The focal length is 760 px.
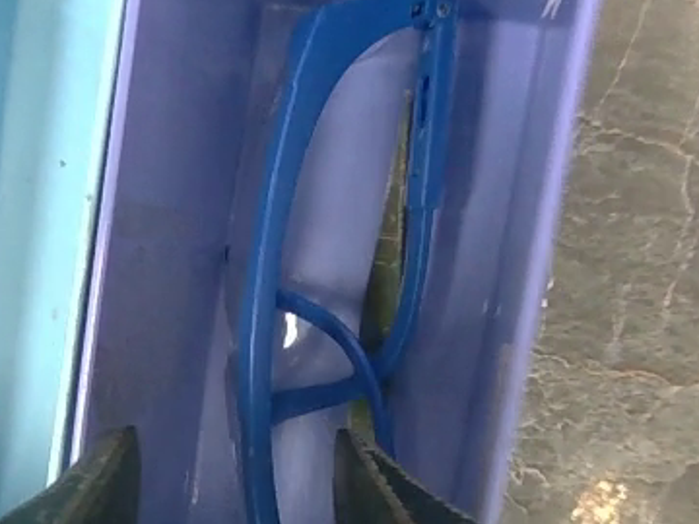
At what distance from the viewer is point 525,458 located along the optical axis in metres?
0.190

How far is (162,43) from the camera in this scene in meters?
0.146

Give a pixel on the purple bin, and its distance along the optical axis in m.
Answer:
[183,163], 0.164 m

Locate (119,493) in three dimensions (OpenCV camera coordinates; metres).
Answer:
(-0.038, 0.038, 0.118)

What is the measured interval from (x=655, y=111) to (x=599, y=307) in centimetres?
4.6

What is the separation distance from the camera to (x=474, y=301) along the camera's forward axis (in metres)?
0.189

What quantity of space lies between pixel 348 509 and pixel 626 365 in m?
0.089

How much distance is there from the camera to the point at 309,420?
0.197m

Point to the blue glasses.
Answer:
[270, 261]

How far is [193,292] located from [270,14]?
0.241ft

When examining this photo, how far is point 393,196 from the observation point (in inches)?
7.58

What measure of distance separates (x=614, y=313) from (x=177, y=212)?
10.4 centimetres

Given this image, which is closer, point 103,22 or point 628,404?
point 628,404

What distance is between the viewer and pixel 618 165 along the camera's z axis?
0.614ft

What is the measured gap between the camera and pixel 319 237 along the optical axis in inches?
7.69

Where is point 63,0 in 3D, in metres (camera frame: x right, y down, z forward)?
(-0.079, -0.072, 0.209)

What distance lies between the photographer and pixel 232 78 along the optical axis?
18.6 cm
